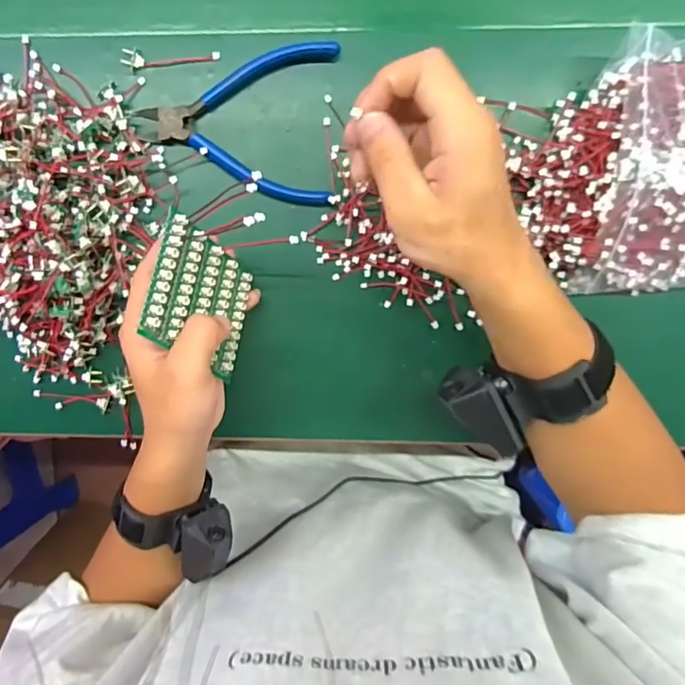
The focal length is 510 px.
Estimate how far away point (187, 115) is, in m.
0.35
